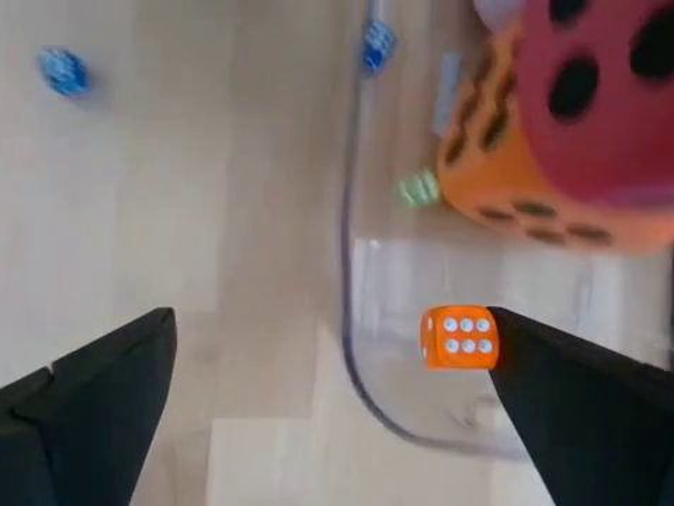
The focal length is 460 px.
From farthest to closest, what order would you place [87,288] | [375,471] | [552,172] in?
[375,471] → [87,288] → [552,172]

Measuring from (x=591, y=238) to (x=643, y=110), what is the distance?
92 millimetres

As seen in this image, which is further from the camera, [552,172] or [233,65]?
[233,65]

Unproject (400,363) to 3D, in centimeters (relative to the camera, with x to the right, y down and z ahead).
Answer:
(3.1, 5.4, 22.8)

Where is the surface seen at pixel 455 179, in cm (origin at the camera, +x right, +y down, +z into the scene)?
(5.3, -3.4, 21.3)

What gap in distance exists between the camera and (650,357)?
0.259m

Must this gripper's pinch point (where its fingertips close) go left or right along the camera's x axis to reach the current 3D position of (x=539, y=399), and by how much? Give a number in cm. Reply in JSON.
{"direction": "right", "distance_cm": 3.9}

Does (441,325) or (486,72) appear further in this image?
(486,72)

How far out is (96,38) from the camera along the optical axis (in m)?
0.199

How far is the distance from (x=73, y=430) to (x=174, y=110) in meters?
0.175

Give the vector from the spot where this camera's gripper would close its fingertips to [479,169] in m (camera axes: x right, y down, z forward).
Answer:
(0.058, -0.052, 0.083)

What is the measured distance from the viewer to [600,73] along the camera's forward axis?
13.4 centimetres

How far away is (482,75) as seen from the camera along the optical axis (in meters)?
0.212

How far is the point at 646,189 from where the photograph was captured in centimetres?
13.5

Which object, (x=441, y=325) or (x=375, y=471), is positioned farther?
(x=375, y=471)

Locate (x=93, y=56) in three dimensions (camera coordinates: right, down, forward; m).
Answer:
(-0.112, -0.091, 0.199)

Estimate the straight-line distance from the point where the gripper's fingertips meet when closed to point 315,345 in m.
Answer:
0.113

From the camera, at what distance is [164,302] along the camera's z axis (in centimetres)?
20.3

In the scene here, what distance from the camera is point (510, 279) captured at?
0.242 metres

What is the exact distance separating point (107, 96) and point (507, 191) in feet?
0.589

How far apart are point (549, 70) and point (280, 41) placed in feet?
0.409

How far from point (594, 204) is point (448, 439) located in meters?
0.136

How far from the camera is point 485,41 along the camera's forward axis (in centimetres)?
24.1

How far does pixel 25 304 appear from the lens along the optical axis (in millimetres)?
189

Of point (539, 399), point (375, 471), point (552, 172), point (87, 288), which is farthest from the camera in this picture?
point (375, 471)

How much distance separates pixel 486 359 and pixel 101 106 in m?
0.193

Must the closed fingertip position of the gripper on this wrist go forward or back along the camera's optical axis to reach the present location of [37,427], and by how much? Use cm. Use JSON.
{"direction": "back", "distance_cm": 5.5}
